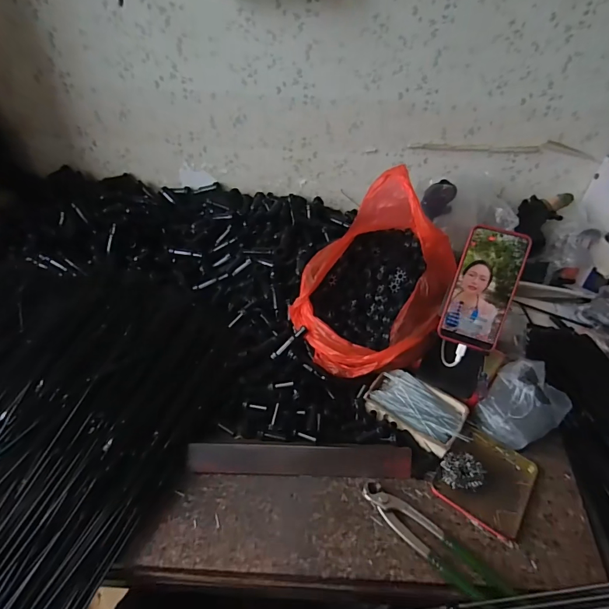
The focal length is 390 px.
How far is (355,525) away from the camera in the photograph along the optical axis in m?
0.453

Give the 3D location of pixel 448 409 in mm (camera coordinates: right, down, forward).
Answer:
(205, 150, 559)

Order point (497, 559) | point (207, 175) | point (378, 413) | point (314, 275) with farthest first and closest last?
point (207, 175)
point (314, 275)
point (378, 413)
point (497, 559)

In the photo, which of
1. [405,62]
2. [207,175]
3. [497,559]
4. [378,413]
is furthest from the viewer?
[207,175]

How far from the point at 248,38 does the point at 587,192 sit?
28.57 inches

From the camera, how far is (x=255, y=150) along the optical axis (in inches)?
31.42

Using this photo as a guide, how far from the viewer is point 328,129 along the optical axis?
2.490 feet

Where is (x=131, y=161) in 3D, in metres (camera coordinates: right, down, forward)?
(-0.356, -0.294, 0.806)

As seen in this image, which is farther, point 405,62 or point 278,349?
point 405,62

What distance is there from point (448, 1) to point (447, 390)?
0.614 m

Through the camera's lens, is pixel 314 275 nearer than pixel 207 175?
Yes

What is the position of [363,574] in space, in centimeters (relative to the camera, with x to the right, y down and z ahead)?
(6.2, 28.8, 41.6)

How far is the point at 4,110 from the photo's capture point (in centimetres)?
74.5

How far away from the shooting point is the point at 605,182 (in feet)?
2.509

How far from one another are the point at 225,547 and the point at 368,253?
1.500 ft

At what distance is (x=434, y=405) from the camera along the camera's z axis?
0.551 metres

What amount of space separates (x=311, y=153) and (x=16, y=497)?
27.92 inches

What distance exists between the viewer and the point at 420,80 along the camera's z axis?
2.299 ft

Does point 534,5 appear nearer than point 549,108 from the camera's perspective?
Yes

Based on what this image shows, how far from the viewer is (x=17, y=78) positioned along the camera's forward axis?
0.717 metres

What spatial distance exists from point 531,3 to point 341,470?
77.1 cm

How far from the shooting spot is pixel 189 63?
2.305 feet

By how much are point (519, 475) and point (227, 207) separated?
2.201 feet
